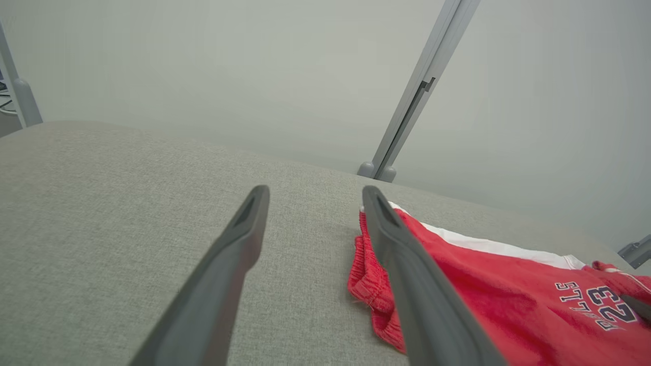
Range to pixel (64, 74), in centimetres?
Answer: 63.1
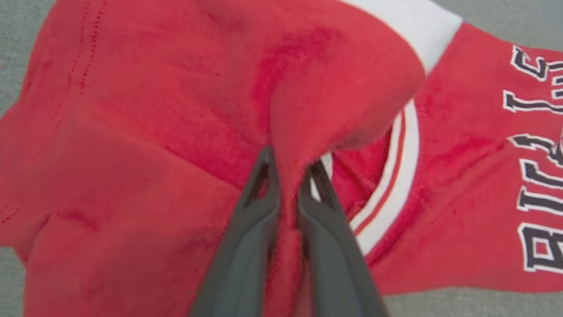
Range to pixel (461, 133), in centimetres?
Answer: 21.6
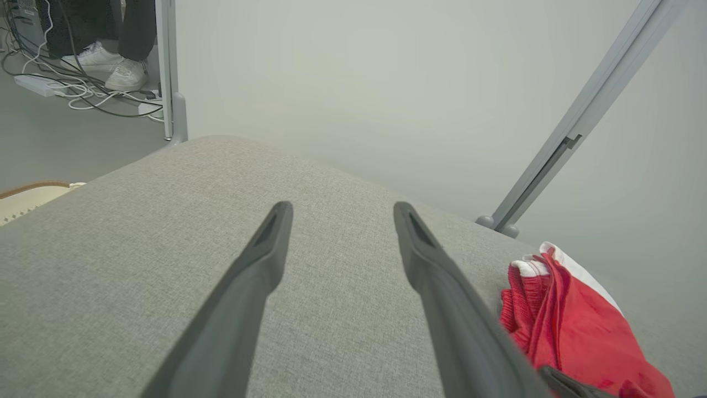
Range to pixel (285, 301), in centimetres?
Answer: 23.7
